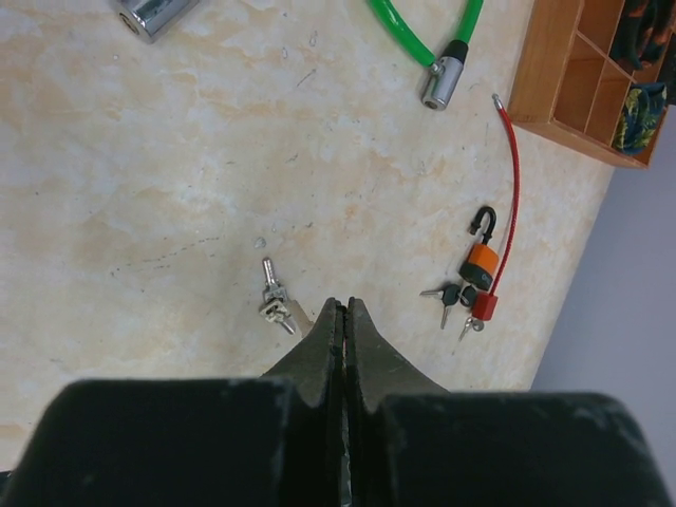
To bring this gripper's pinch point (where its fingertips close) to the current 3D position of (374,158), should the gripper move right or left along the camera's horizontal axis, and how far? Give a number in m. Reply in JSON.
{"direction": "right", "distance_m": 0.025}

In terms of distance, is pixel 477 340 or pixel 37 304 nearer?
pixel 37 304

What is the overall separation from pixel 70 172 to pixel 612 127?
565 mm

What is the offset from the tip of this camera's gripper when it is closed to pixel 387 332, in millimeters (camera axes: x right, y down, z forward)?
(43, 60, 270)

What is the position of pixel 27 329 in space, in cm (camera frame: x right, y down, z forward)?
(-17.3, 4.1, 22.4)

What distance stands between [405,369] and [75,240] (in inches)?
8.54

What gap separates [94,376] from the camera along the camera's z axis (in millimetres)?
253

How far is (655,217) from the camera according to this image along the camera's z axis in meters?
0.66

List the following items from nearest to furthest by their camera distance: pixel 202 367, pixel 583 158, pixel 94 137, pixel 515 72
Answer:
pixel 94 137
pixel 202 367
pixel 515 72
pixel 583 158

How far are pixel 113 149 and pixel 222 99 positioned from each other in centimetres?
7.0

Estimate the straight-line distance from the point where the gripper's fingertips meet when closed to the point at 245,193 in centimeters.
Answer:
16.0

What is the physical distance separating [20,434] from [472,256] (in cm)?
41.4

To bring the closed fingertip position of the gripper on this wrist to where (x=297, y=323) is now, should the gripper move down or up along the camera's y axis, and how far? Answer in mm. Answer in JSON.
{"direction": "down", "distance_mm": 38}

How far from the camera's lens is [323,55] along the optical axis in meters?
0.29

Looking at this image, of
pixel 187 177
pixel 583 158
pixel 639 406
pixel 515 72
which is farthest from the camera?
pixel 639 406

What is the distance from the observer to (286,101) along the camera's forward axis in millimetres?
281

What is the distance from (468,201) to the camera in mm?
442

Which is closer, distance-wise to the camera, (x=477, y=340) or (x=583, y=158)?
(x=477, y=340)

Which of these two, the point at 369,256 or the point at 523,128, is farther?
the point at 523,128

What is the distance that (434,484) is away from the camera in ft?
0.10

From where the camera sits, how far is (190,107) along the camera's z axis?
0.800 ft

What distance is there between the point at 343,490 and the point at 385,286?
32.3cm

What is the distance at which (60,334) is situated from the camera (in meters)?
0.23

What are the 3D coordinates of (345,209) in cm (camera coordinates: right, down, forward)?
(0.2, -3.7, 34.0)

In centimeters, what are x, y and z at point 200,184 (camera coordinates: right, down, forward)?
(-9.1, -4.4, 26.1)

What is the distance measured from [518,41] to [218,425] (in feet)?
1.60

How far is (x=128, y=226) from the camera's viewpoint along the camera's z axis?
241 mm
